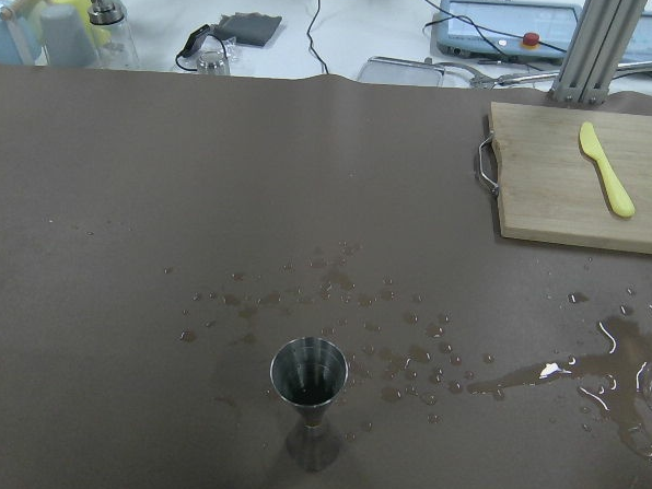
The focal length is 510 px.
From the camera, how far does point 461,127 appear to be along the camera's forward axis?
675 mm

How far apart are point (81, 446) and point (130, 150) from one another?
0.379 m

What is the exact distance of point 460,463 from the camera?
1.265 ft

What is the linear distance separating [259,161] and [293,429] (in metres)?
0.342

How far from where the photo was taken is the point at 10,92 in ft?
2.423

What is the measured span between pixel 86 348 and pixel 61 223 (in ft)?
0.575

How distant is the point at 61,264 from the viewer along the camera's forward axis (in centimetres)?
51.9

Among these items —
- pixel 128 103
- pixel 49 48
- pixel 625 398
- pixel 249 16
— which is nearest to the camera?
pixel 625 398

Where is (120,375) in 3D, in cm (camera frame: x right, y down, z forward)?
(-17.6, 11.3, 43.5)

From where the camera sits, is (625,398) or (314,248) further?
(314,248)

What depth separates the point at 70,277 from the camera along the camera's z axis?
50.8 cm

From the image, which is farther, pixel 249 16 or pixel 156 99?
pixel 249 16

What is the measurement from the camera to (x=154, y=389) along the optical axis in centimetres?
42.6

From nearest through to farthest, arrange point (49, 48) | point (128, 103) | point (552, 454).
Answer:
point (552, 454) < point (128, 103) < point (49, 48)

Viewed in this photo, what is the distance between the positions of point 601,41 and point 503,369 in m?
0.462

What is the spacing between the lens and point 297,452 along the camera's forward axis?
391mm

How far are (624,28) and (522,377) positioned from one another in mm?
475

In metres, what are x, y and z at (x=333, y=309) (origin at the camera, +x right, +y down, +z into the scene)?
(0.007, 0.061, 0.481)

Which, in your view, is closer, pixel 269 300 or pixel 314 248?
pixel 269 300

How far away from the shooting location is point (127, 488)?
0.373 m

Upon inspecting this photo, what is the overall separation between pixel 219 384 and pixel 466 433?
206 millimetres

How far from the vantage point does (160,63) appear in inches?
39.22

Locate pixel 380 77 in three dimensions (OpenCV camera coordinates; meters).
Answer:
(0.095, -0.292, 0.894)
